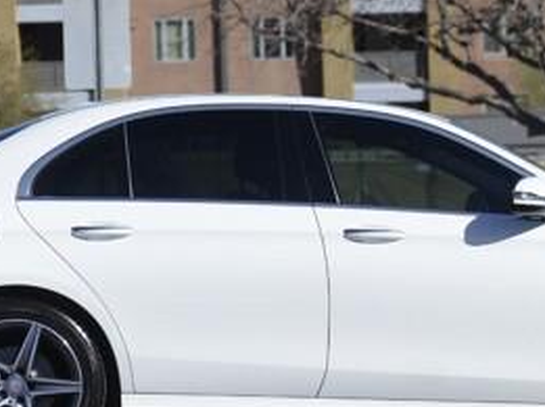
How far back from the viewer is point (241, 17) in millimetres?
32788

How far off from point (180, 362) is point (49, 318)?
21.8 inches

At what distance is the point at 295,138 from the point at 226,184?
0.35 metres

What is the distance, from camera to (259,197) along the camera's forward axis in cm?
910

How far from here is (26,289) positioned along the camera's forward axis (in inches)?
353

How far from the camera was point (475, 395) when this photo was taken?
29.3 ft

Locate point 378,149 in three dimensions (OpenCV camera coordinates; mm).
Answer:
(445, -227, 9256)

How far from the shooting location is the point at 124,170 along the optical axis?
917 cm

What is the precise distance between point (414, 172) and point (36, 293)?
5.36ft

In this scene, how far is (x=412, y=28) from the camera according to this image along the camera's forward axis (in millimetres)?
36186

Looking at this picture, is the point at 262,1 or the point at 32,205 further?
the point at 262,1

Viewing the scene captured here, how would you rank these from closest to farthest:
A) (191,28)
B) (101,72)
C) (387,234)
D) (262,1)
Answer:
(387,234)
(101,72)
(262,1)
(191,28)

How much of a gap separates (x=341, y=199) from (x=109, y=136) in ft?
3.28

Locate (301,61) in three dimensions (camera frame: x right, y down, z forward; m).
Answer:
(0.51, -2.50, 38.99)

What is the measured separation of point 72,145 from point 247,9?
24034mm

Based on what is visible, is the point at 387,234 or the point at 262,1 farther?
the point at 262,1

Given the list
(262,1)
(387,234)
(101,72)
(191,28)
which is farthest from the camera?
(191,28)

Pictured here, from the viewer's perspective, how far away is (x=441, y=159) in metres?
9.17

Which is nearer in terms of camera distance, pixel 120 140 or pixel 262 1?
pixel 120 140

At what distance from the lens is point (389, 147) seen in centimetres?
924

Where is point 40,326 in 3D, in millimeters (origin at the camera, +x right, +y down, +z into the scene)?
(-924, 490, 8919)

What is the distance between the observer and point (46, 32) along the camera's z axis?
67.6 metres

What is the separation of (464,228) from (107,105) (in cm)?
162
